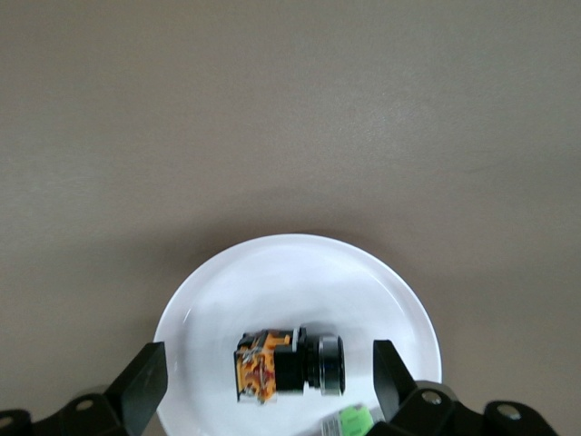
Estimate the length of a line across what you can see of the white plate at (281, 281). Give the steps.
Real size: about 17.5 cm
Edges: (155, 340), (433, 329)
Size in the image = sqrt((433 - 155)^2 + (340 - 329)^2) = 278 px
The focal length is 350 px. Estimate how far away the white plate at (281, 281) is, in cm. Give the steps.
Distance from the camera = focal length * real size / size in the image = 350 * 17.5 / 278 = 22.0 cm
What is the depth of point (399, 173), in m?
0.226
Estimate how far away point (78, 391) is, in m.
0.247
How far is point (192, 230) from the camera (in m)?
0.234
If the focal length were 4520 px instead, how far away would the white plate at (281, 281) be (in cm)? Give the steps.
Distance from the camera = focal length * real size / size in the image = 4520 * 17.5 / 278 = 284.5 cm
